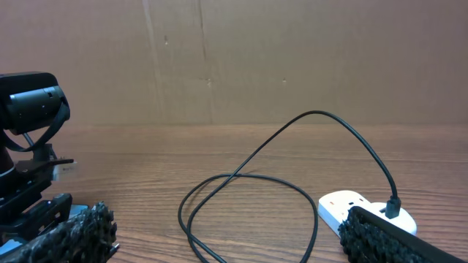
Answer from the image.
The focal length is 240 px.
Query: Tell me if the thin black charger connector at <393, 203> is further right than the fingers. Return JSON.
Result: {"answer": true}
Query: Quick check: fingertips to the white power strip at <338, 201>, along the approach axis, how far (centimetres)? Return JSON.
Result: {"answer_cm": 17.6}
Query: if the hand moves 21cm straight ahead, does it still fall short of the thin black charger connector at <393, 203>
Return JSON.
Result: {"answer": false}
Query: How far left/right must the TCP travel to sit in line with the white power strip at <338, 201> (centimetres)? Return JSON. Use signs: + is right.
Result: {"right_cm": 14.1}
